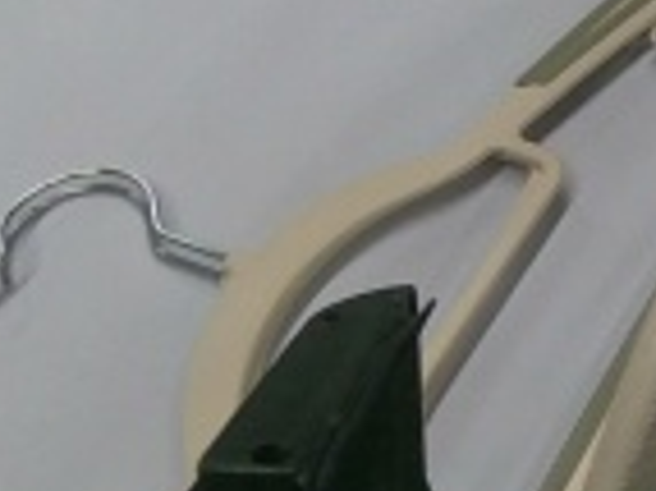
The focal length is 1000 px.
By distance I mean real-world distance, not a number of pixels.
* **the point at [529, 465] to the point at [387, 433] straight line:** 174 millimetres
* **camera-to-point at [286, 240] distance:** 318 millimetres
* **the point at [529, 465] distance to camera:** 253 millimetres
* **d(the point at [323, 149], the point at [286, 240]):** 40 millimetres
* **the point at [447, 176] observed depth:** 314 millimetres
